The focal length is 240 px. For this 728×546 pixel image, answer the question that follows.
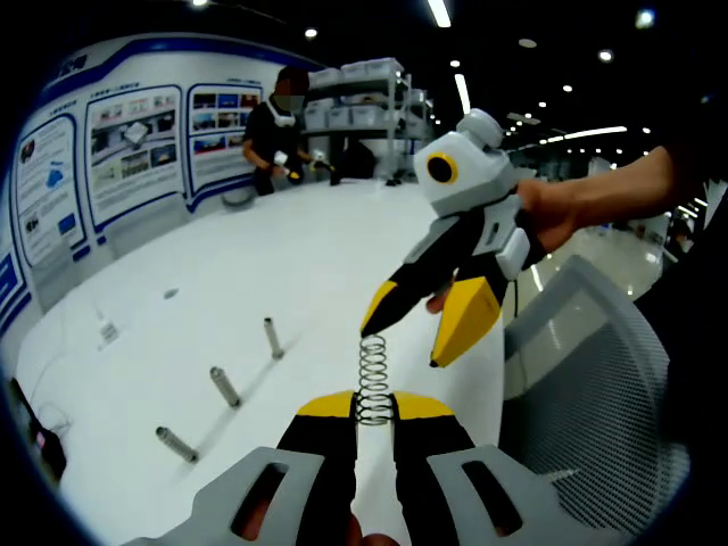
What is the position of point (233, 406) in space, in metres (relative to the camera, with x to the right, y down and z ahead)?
(-0.146, 0.138, 0.205)

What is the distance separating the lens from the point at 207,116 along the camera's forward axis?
57.63 inches

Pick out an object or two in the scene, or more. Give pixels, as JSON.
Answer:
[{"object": "spring", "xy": [373, 370]}]

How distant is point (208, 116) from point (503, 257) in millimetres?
2537

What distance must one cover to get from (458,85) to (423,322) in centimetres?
601.6

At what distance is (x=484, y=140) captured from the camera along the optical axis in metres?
0.149

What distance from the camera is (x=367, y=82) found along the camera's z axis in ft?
5.867

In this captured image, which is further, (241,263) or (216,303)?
(241,263)

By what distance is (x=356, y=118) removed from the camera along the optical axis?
212.5 centimetres

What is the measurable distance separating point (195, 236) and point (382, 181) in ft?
4.367

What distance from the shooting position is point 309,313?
1.156 ft

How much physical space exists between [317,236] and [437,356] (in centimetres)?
57.7

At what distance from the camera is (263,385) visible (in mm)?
236

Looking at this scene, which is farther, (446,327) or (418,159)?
(418,159)

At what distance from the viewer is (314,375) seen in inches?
10.03

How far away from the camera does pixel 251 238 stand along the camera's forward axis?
2.066 ft

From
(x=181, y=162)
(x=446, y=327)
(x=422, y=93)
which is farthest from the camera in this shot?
(x=422, y=93)

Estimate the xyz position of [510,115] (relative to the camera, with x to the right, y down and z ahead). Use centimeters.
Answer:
(342.7, -397.3, 409.4)
